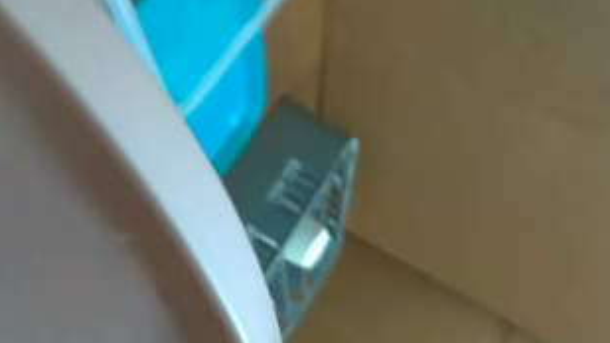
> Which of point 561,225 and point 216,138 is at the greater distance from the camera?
Point 561,225
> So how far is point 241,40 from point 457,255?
91.4cm
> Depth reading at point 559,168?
76.7cm
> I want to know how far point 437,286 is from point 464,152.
63.1cm
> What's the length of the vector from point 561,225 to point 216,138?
50.2cm
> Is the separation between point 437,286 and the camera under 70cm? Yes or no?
No
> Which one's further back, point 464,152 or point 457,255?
Point 457,255
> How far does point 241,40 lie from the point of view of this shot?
32.0cm
